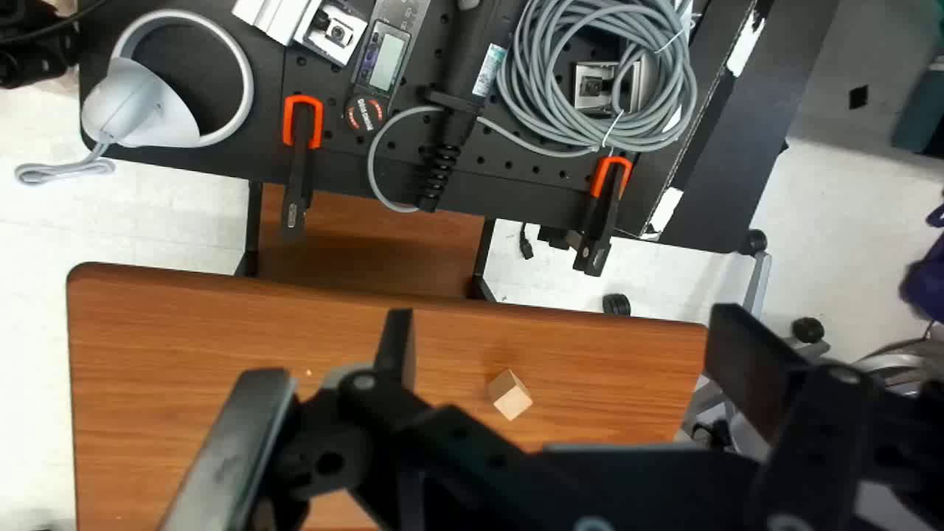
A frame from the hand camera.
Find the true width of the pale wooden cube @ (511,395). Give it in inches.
1.4

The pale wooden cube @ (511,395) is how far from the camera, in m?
0.512

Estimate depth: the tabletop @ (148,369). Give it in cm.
46.5

